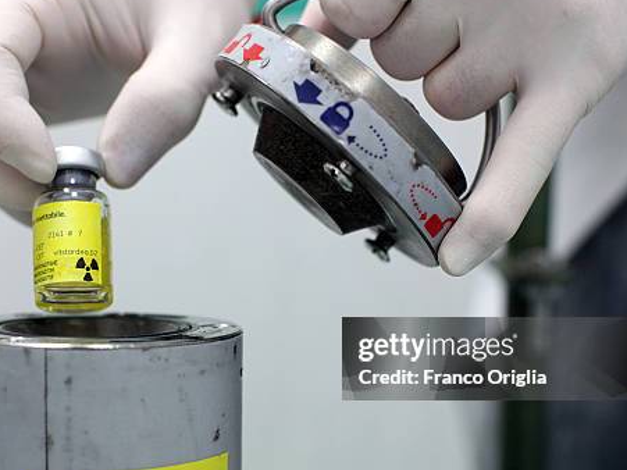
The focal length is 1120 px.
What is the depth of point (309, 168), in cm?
38.7
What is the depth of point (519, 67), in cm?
41.4
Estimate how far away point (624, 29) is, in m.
0.415
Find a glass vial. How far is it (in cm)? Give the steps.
Pixel: (72, 237)
Edges: (71, 312), (75, 146)
Apparent size = sqrt((75 - 71)^2 + (312 - 146)^2) = 166 px
Physical size: about 5.4 cm
Distance from the camera = focal length * physical size / apparent size = 1120 * 5.4 / 166 = 36.4 cm
